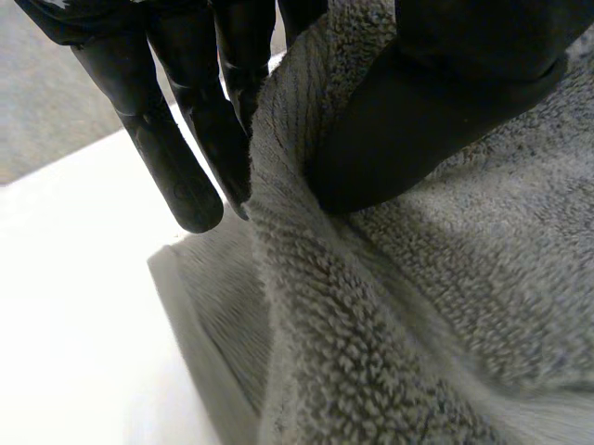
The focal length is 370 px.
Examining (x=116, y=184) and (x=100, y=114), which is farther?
(x=100, y=114)

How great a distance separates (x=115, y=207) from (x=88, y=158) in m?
0.199

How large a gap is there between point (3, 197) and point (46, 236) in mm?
219

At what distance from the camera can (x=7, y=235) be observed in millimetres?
403

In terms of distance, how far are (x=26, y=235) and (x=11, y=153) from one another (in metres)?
0.231

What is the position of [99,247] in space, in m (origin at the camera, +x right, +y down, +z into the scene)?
(-0.175, 0.019, 0.320)

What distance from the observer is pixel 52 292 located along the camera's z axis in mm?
289

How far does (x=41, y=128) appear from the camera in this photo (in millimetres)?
535

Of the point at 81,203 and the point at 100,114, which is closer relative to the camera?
the point at 81,203

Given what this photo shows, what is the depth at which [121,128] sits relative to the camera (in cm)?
57.6

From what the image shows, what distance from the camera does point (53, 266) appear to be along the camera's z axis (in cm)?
32.0

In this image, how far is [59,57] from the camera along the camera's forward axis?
1.657 ft

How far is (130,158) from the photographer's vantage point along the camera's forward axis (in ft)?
1.523

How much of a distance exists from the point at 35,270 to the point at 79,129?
316 mm

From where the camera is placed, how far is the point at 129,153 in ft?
1.566

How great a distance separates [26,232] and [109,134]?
0.238 meters

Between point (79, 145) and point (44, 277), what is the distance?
33.2 cm

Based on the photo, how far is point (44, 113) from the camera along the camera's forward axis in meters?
0.528

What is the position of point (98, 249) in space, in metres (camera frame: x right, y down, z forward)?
(-0.175, 0.021, 0.318)

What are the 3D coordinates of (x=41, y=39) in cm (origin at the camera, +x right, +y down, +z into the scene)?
(-34.7, -25.2, 48.8)
